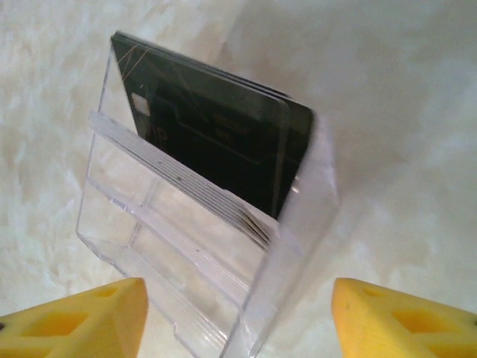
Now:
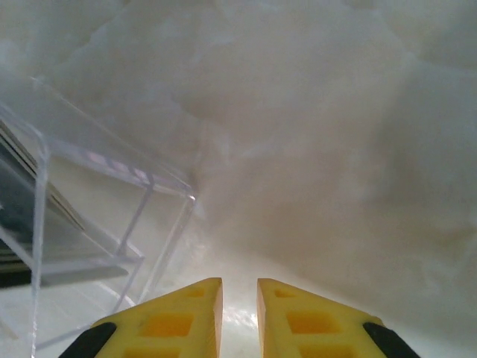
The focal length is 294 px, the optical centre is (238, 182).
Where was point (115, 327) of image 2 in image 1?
on the gripper
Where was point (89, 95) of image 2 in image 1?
[64, 234]
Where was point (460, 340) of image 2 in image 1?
out of view
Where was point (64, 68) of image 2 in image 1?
[54, 219]
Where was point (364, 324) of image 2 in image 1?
on the gripper
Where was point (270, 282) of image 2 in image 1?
on the gripper
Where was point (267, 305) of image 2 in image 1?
on the gripper
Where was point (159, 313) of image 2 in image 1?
on the gripper
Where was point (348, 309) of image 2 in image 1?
on the gripper
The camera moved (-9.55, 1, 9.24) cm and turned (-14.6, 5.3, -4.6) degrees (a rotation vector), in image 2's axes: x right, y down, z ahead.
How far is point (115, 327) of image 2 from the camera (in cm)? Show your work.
Match in image 1: it moves with the camera, so can't triangulate
Depth by eye ≈ 6.2 cm
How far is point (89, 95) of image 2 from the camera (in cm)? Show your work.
Match in image 1: (64, 234)
Lens distortion: small
Without the rotation = (64, 234) rotated by (14.6, -5.3, 4.6) degrees = (26, 143)
Parallax in x = 26 - 89 = -63 px
Pixels from centre = 26 - 238 = -212 px
Depth = (focal length * move right - pixels from centre * move ahead) / parallax = (294 * (-9.55) - (-212) * 9.24) / (-63) = (-2807.7 - (-1958.88)) / (-63) = -848.82 / (-63) = 13.5 cm
